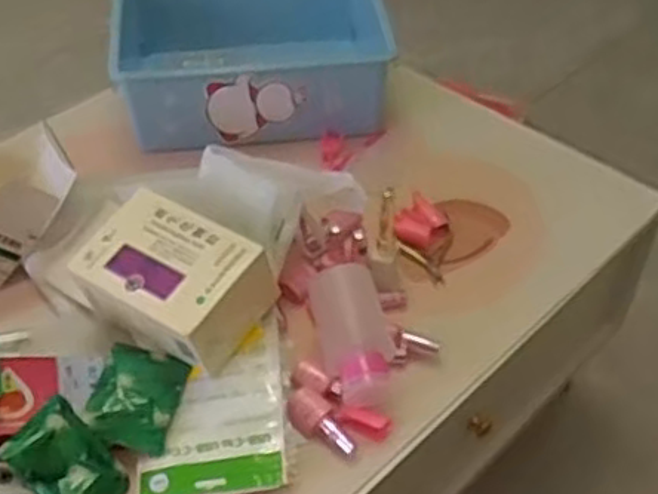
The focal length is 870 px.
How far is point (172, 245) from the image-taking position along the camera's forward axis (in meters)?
0.73

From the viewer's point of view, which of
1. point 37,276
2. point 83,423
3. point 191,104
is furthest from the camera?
point 191,104

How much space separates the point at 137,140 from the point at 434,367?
1.420 feet

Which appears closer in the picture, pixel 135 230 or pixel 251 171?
pixel 135 230

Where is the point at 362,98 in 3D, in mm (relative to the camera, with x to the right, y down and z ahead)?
(37, -165, 978)

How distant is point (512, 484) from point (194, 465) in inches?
25.01

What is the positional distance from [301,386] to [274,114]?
363 mm

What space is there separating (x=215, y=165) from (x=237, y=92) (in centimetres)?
15.1

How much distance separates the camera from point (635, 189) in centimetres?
96.7

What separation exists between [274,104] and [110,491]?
0.48 metres

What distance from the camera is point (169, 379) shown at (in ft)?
2.37

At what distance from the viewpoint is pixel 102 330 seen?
797 millimetres

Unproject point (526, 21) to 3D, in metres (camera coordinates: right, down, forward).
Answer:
(0.483, -0.549, 2.164)

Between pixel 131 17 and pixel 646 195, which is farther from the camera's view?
pixel 131 17

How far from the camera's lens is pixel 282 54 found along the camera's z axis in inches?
46.58

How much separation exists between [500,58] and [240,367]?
156.0 centimetres

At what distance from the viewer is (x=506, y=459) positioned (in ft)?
3.90

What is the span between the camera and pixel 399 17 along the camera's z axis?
2052 millimetres

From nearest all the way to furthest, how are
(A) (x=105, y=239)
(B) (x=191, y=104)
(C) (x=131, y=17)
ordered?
1. (A) (x=105, y=239)
2. (B) (x=191, y=104)
3. (C) (x=131, y=17)

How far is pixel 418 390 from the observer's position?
766 millimetres

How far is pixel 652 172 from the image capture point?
1.69 metres

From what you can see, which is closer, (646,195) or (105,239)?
(105,239)

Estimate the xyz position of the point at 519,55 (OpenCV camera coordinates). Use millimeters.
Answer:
(449, -451, 2088)
